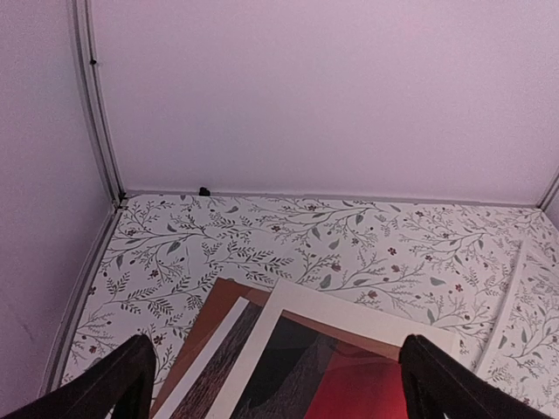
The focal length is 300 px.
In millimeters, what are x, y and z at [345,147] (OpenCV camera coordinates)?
(133, -111, 559)

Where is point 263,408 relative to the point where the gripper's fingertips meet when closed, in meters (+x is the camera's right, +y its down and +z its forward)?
(-0.016, 0.185, 0.199)

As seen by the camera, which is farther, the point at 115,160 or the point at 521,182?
the point at 521,182

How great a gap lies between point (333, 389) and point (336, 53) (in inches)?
19.45

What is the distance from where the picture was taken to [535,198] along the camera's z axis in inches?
26.56

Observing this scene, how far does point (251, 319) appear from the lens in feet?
1.263

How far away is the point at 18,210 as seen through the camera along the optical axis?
286 mm

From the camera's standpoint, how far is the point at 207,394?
0.298m

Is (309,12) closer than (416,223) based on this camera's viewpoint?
Yes

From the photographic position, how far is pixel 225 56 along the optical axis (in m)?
0.437

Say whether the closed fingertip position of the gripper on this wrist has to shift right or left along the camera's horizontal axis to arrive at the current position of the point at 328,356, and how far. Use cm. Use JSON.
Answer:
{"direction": "right", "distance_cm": 6.7}

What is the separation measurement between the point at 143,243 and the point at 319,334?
320 mm

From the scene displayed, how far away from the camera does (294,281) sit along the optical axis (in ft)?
1.451

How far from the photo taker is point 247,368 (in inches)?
13.00

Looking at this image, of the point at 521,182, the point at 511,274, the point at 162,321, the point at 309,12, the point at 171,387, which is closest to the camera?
the point at 171,387

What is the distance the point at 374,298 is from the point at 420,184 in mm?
326

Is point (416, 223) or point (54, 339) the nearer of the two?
point (54, 339)

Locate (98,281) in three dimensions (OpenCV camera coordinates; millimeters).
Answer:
(-281, 120, 401)

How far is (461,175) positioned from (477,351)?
0.415 meters

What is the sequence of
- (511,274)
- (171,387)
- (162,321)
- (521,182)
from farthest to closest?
(521,182) → (511,274) → (162,321) → (171,387)

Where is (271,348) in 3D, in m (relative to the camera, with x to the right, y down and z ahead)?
(-0.007, 0.185, 0.355)

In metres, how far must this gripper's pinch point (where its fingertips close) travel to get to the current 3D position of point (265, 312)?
0.318

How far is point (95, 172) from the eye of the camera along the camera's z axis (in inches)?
19.80

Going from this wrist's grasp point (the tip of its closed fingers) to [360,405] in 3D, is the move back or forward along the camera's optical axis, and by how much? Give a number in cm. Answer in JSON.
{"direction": "forward", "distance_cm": 20.4}

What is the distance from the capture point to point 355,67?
1.498ft

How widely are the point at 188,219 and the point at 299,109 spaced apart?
28.0 cm

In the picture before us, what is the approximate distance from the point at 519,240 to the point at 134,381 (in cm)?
77.8
